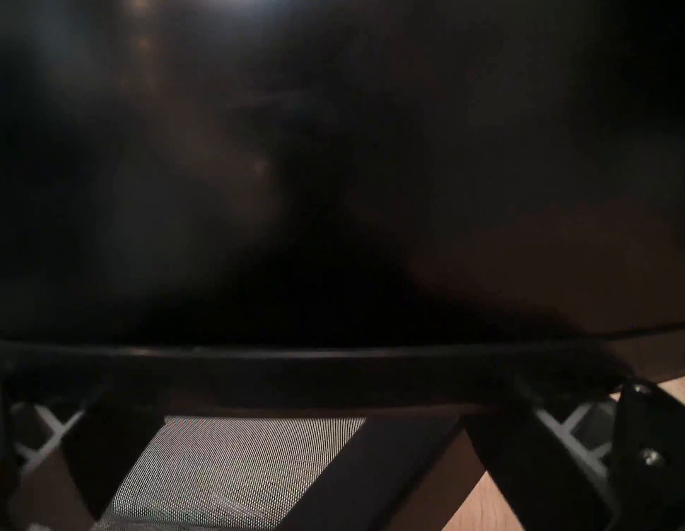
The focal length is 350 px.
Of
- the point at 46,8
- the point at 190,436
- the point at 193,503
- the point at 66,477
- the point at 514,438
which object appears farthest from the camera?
the point at 190,436

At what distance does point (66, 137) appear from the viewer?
0.126ft

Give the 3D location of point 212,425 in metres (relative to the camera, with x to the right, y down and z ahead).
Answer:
(-0.287, 0.363, 0.740)

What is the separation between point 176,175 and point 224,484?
2.375ft

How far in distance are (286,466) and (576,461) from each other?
68.6cm

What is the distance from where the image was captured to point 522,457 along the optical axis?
0.231 feet

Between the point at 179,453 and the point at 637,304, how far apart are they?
0.767 m

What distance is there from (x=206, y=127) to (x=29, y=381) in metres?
0.061

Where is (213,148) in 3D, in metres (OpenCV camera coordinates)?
(-0.016, -0.015, 0.041)

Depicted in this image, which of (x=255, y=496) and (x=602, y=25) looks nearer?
(x=602, y=25)

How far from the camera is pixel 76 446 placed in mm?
56

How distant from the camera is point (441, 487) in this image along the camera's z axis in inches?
5.57

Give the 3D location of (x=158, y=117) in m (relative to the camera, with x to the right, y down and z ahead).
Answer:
(-0.023, -0.018, 0.039)

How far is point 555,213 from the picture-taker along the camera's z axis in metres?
0.048

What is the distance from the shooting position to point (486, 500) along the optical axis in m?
0.282

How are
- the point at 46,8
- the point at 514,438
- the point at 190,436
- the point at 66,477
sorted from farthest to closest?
the point at 190,436 → the point at 514,438 → the point at 66,477 → the point at 46,8

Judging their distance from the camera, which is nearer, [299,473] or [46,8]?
[46,8]

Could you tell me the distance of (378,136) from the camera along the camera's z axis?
0.138ft

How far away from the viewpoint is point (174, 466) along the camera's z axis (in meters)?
0.602

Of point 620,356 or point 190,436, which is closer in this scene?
point 620,356

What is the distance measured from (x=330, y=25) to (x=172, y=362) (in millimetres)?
54

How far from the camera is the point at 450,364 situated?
2.29 inches

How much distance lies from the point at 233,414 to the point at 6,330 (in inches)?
1.76
